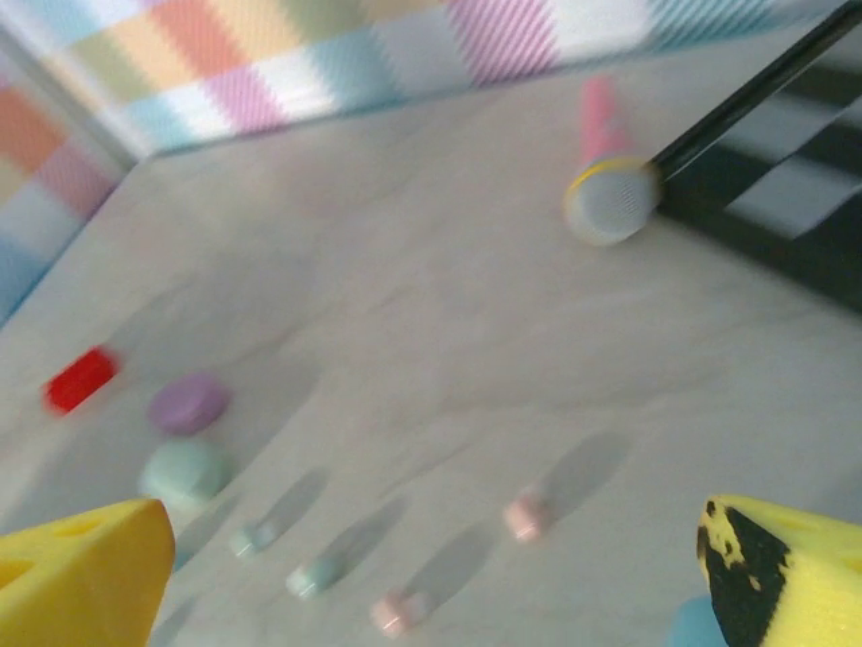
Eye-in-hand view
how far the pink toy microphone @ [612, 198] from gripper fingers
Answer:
Around 27.8 cm
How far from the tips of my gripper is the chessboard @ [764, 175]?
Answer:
Around 28.8 cm
